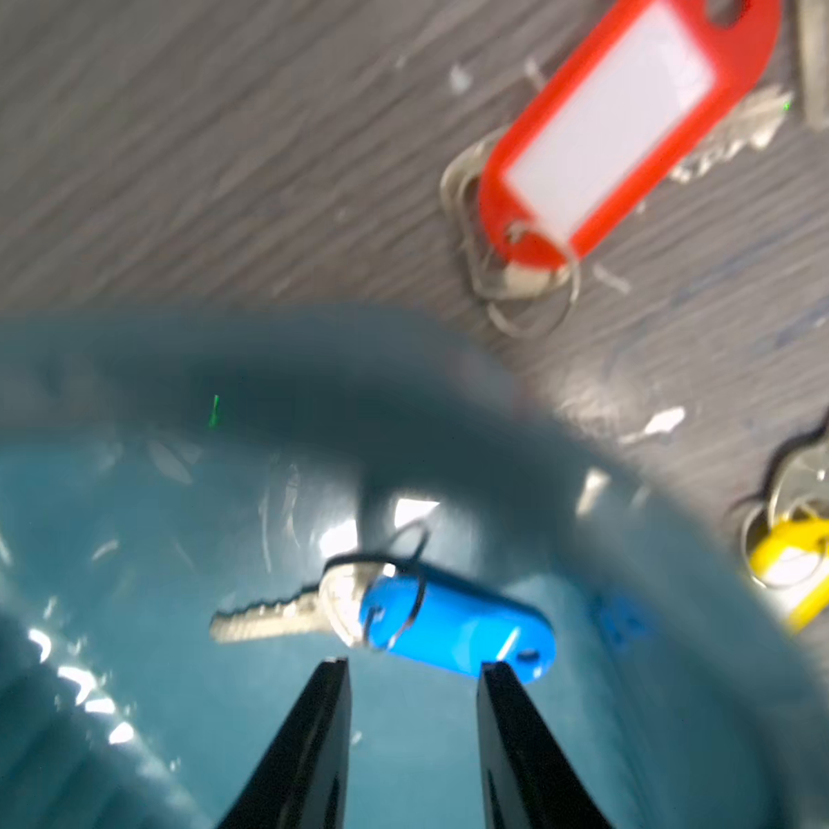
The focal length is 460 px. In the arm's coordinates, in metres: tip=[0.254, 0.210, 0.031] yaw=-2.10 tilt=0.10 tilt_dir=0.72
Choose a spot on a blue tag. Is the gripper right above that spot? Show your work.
Blue tag: at (471, 629)
Spot straight below the gripper: (436, 618)
Error right in the picture: about 0.009 m
Error up in the picture: about -0.003 m
Picture right, in the arm's axes = (cos(yaw), sin(yaw)) = (cos(-2.10), sin(-2.10)) = (-0.505, -0.863)
Picture up, in the arm's axes = (-sin(yaw), cos(yaw)) = (0.863, -0.505)
Move = error right * picture right + error up * picture up = 0.009 * (-0.505, -0.863) + (-0.003) * (0.863, -0.505) = (-0.007, -0.006) m
New position = tip + move = (0.254, 0.210) + (-0.007, -0.006) = (0.247, 0.204) m
Distance to move = sqrt((-0.007)^2 + (-0.006)^2) = 0.009 m
Lined up (within 0.02 m)? 0.009 < 0.02, so yes
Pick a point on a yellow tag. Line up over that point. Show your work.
Yellow tag: at (807, 559)
Spot straight below the gripper: (436, 618)
Error right in the picture: about 0.077 m
Error up in the picture: about 0.021 m
Picture right, in the arm's axes = (cos(yaw), sin(yaw)) = (cos(-2.10), sin(-2.10)) = (-0.505, -0.863)
Picture up, in the arm's axes = (-sin(yaw), cos(yaw)) = (0.863, -0.505)
Move = error right * picture right + error up * picture up = 0.077 * (-0.505, -0.863) + 0.021 * (0.863, -0.505) = (-0.021, -0.077) m
New position = tip + move = (0.254, 0.210) + (-0.021, -0.077) = (0.233, 0.133) m
Distance to move = sqrt((-0.021)^2 + (-0.077)^2) = 0.080 m
Lined up already (within 0.02 m)? 0.080 >= 0.02, so no
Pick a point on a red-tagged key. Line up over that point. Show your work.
Red-tagged key: at (660, 73)
Spot straight below the gripper: (436, 618)
Error right in the picture: about 0.031 m
Error up in the picture: about 0.101 m
Picture right, in the arm's axes = (cos(yaw), sin(yaw)) = (cos(-2.10), sin(-2.10)) = (-0.505, -0.863)
Picture up, in the arm's axes = (-sin(yaw), cos(yaw)) = (0.863, -0.505)
Move = error right * picture right + error up * picture up = 0.031 * (-0.505, -0.863) + 0.101 * (0.863, -0.505) = (0.072, -0.078) m
New position = tip + move = (0.254, 0.210) + (0.072, -0.078) = (0.326, 0.132) m
Distance to move = sqrt(0.072^2 + (-0.078)^2) = 0.106 m
Lined up already (within 0.02 m)? 0.106 >= 0.02, so no
